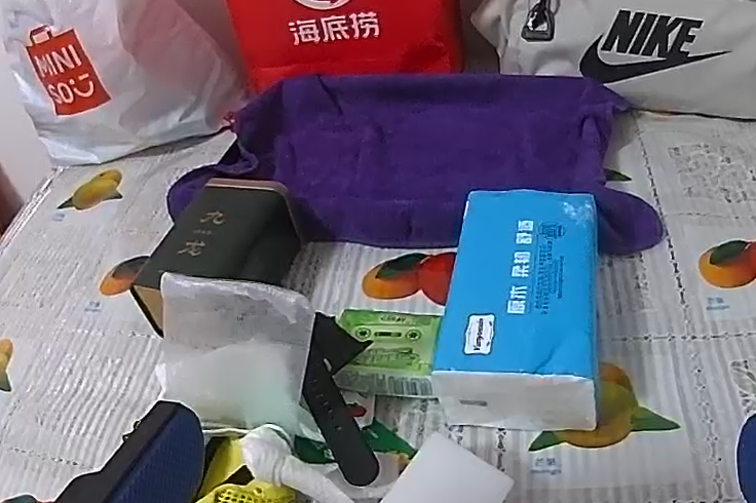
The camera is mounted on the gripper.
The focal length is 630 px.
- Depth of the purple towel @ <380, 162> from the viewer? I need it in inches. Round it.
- Roughly 23 in
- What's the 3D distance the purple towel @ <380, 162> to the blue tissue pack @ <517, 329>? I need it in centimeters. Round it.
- Roughly 28 cm
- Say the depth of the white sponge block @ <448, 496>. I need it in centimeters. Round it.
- Roughly 29 cm
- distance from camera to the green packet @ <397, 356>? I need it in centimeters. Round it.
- Roughly 37 cm
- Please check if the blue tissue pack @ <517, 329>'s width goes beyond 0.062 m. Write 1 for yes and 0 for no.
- 1
